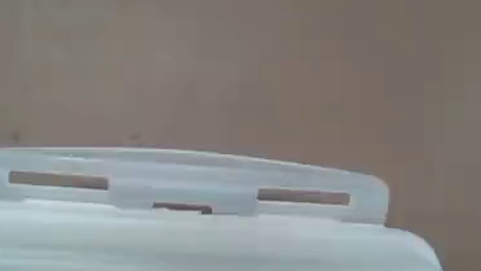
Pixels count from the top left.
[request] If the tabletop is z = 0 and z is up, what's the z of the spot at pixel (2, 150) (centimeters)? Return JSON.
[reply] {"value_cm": 0.0}
